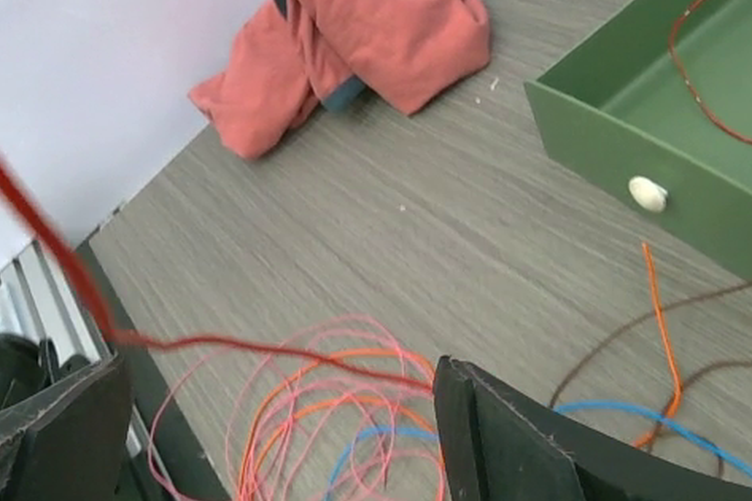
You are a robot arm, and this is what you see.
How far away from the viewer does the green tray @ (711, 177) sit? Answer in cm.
Depth: 27 centimeters.

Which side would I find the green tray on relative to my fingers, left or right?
right

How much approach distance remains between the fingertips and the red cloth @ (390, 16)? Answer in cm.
Still 37 centimeters.

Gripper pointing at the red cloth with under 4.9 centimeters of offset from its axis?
No.

